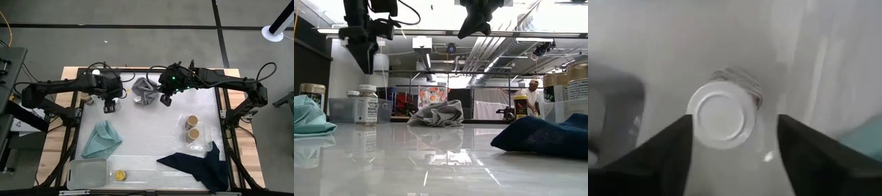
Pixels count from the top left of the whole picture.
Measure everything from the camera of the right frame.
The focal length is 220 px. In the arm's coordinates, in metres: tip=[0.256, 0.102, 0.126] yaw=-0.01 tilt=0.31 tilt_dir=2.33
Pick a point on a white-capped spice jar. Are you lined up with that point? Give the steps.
White-capped spice jar: pixel (717, 114)
Where the gripper would land: (744, 113)
Gap right in the picture ≈ -0.016 m
Gap up in the picture ≈ -0.001 m
Picture right, in the arm's axes = (cos(yaw), sin(yaw)) = (cos(-0.01), sin(-0.01)) = (1.000, -0.010)
Picture up, in the arm's axes = (-sin(yaw), cos(yaw)) = (0.010, 1.000)
Move = gap right × picture right + gap up × picture up = -0.016 × (1.000, -0.010) + (-0.001) × (0.010, 1.000) = (-0.016, -0.001) m
Target = tip + move = (0.256, 0.102) + (-0.016, -0.001) = (0.240, 0.101) m
Distance to move = √((-0.016)² + (-0.001)²) = 0.016 m
Lined up (within 0.02 m)? 0.016 < 0.02, so yes
